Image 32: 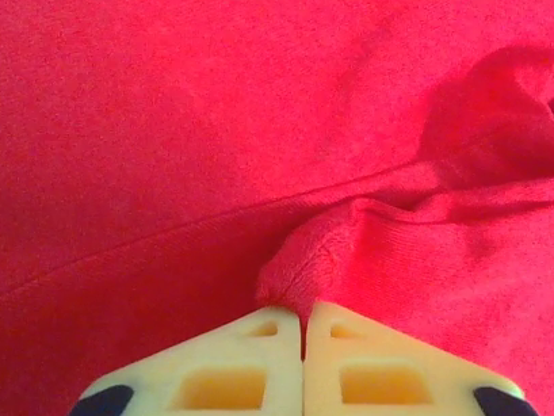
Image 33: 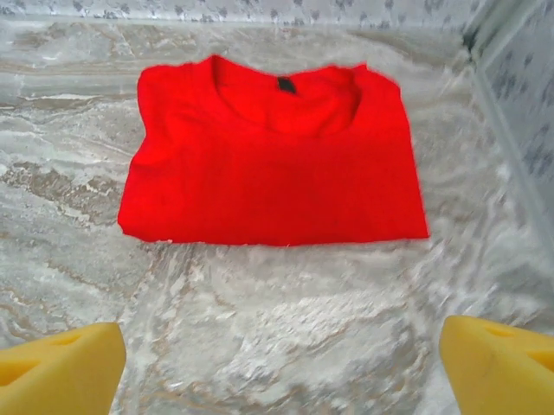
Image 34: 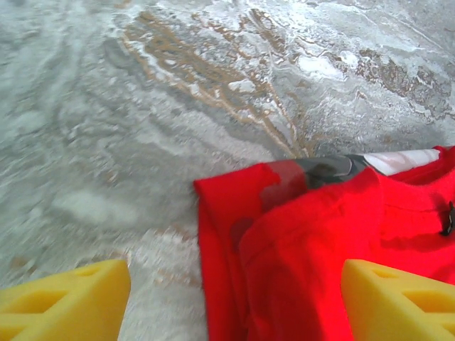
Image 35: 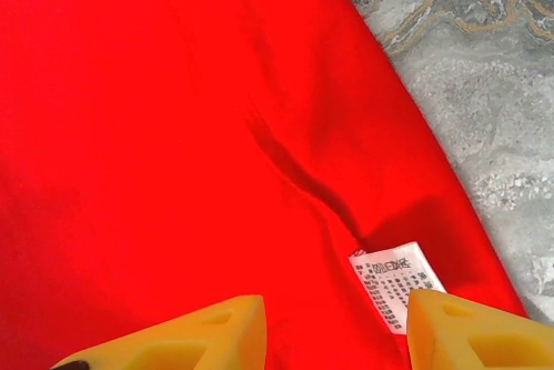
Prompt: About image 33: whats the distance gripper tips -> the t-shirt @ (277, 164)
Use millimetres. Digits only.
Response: 191

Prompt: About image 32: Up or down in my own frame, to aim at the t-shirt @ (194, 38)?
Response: up

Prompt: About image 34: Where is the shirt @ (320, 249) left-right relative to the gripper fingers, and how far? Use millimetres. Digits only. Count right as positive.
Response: 34

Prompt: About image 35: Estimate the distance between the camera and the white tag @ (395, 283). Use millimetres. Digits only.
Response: 140

